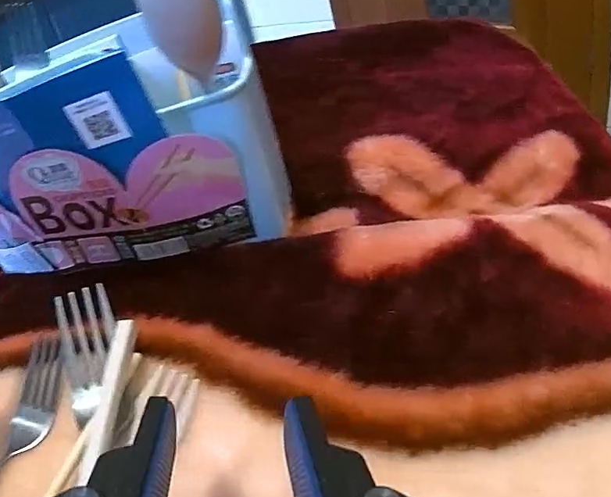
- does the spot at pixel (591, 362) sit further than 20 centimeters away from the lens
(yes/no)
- no
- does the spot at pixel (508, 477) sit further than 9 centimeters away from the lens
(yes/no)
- yes
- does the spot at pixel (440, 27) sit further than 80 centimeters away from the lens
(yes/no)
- no
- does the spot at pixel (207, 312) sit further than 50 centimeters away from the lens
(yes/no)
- no
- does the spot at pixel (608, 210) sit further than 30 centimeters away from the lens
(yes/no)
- no
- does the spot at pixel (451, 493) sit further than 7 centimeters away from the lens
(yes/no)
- yes
